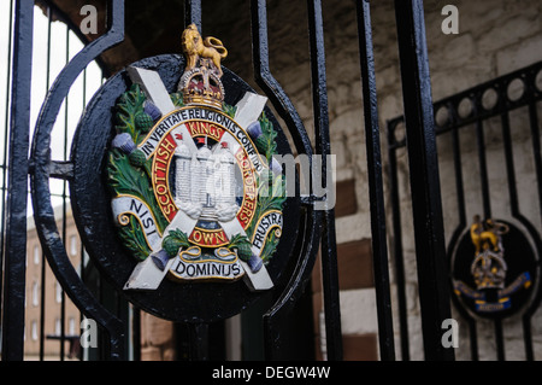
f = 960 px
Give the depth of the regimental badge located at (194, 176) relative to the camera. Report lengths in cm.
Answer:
173 cm
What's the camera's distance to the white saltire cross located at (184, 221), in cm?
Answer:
170 cm
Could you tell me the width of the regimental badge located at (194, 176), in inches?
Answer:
12 in
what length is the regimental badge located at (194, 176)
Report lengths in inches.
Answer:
18 in
